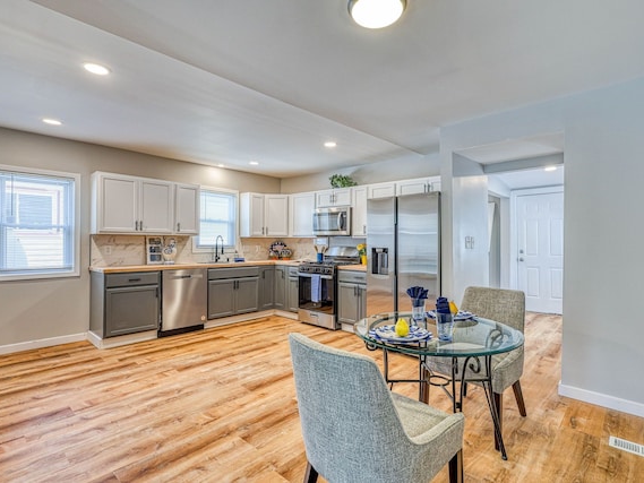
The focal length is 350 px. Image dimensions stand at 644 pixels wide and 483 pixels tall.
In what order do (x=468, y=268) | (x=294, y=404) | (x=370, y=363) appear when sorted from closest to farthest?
(x=370, y=363) → (x=294, y=404) → (x=468, y=268)

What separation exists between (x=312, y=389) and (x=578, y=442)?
79.6 inches

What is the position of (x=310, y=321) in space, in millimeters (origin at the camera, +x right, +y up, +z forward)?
(-160, -1209, 5337)

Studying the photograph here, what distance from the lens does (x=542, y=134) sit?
9.71 feet

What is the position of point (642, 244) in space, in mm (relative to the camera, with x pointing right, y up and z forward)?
(2355, -25, 2496)

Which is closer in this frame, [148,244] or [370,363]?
[370,363]

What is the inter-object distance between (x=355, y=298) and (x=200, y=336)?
6.95 feet

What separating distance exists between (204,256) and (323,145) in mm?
2692

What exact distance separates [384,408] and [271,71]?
7.63 feet

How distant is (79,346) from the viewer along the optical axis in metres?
4.32

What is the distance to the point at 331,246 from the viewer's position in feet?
19.9

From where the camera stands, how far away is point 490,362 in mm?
2058

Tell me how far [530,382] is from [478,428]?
3.56ft

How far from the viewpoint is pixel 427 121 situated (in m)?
3.53

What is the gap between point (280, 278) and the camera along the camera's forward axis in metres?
5.92

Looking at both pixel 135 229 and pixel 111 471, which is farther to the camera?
pixel 135 229

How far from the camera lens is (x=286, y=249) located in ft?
22.0

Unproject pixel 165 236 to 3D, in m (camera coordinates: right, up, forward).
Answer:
(-2.28, 0.07, 5.31)

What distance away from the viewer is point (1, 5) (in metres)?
1.97

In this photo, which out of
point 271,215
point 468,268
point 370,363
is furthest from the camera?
point 271,215

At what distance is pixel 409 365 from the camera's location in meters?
3.56

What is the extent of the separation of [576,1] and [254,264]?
16.0 ft
